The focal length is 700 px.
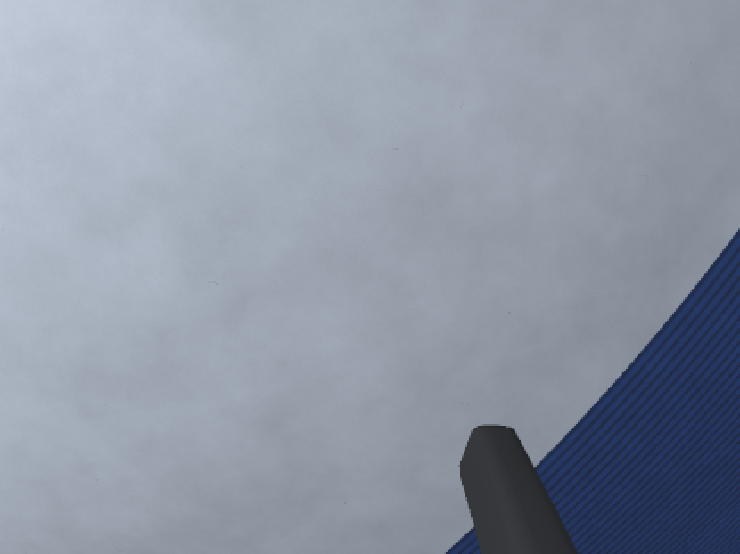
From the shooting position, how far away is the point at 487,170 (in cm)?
35.9

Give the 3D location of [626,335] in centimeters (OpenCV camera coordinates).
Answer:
(16.5, 3.7, 42.6)

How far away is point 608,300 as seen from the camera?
411 millimetres

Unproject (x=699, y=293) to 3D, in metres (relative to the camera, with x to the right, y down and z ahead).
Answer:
(0.640, 0.030, 1.252)

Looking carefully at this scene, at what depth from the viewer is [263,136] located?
1.095 ft

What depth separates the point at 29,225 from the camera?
1.105 ft

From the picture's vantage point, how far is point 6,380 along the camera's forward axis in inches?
15.00

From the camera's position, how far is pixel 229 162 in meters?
0.338

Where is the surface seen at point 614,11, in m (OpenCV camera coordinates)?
(0.129, -0.133, 0.327)

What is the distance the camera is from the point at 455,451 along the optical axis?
0.453m

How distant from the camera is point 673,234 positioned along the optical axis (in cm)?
39.5

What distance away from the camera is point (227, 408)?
0.411 m
